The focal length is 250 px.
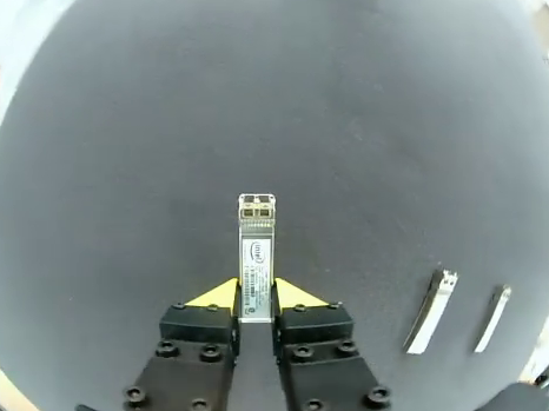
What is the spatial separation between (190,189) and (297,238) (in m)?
0.06

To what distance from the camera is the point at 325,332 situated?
74 mm

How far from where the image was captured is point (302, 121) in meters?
0.13

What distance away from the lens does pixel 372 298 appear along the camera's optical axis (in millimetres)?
125

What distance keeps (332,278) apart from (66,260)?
16.3 cm

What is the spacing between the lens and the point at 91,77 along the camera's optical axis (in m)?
0.12

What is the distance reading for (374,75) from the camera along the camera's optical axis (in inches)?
5.27

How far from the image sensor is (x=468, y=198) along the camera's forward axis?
0.437 feet

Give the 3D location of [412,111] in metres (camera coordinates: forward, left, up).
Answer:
(0.134, -0.091, 0.059)

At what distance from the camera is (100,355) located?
0.364ft

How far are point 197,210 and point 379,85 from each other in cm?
13.3

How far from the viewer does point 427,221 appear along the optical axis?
130 millimetres

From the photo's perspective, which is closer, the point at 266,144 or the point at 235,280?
the point at 235,280

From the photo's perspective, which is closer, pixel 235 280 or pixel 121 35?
pixel 235 280

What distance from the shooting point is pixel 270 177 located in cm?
12.6

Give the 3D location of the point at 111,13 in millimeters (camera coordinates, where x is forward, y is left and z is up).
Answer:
(127, 136, 162)

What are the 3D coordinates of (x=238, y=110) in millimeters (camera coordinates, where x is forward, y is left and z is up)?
(128, 19, 52)

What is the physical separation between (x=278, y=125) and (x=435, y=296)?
0.460 feet

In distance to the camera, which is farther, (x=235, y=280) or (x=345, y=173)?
(x=345, y=173)

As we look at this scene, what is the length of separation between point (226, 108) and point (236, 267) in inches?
3.37

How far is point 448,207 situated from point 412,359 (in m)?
0.10
